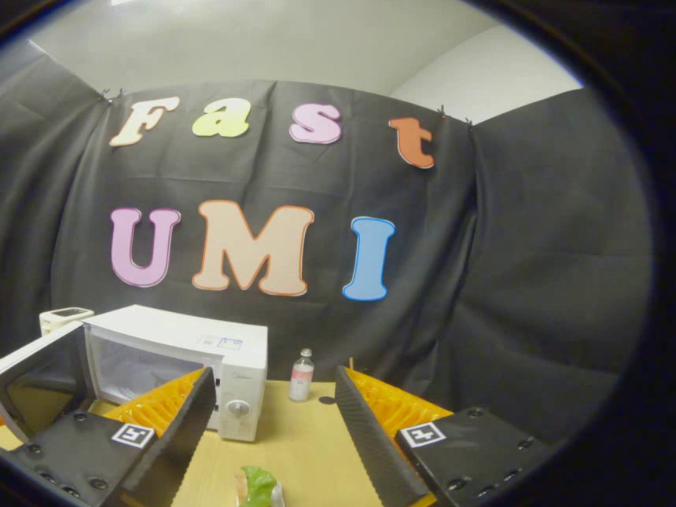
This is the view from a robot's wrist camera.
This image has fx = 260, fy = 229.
### I'd like to know the distance between the surface at [343, 184] and the surface at [77, 203]. [centimetres] Answer in JSON.
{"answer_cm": 109.0}

### What depth does the camera see the surface at [371, 83] at, in centimetres? Answer in JSON.
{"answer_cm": 184.6}

### Am I right that the surface at [289, 420] is closer to the camera than the surface at [343, 184], or not? Answer in JSON.
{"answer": true}

### Check whether the surface at [77, 203] lies at a greater depth than the surface at [87, 356]. Answer in JSON.
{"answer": true}

### Quick sanity check: the surface at [457, 155] more than 40 centimetres out from the camera? Answer in JSON.
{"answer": true}

